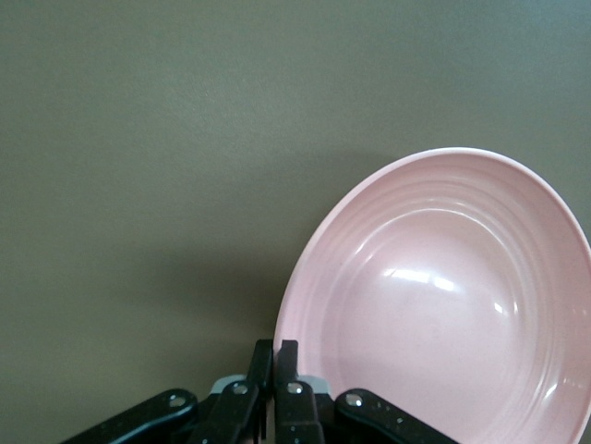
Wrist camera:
* **pixel (208, 191) distance from the pink plate at (443, 296):** 0.149 metres.
* **camera depth of pixel (208, 191):** 0.211 metres.
* **camera-nearest of pixel (126, 418) and pixel (175, 247):** Pixel (126, 418).
* **camera depth of pixel (93, 129):** 0.201 metres.
